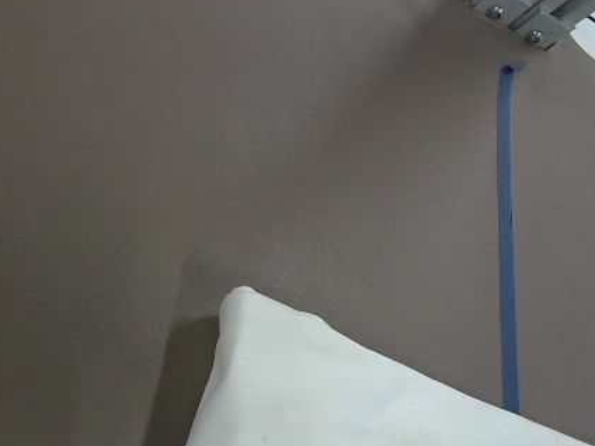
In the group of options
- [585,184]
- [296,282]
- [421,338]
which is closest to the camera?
[296,282]

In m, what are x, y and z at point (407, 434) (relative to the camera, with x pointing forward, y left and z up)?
(0.270, -0.045, -0.086)

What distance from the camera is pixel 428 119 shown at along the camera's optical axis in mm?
351

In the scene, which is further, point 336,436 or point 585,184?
point 585,184

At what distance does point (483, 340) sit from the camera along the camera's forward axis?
0.312 meters

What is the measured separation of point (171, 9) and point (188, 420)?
0.179 meters

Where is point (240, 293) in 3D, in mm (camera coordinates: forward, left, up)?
(251, 22, -27)

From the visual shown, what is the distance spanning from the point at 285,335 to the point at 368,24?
189 millimetres

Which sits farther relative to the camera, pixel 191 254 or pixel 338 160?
pixel 338 160

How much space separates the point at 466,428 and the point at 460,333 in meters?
0.043

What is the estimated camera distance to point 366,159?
0.318 m

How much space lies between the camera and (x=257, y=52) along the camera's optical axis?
308mm

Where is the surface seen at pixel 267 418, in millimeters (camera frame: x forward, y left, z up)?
(239, 11, -71)

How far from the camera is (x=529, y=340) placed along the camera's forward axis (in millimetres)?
328

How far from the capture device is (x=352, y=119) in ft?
1.058

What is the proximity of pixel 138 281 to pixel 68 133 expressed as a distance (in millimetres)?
63

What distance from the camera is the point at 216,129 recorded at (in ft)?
0.915

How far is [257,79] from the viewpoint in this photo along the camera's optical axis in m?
0.302

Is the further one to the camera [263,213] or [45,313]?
[263,213]

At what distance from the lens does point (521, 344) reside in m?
0.324

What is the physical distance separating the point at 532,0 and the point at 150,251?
0.285 meters

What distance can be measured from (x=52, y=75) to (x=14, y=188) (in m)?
0.052

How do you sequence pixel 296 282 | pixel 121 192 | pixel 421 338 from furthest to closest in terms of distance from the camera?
pixel 421 338, pixel 296 282, pixel 121 192
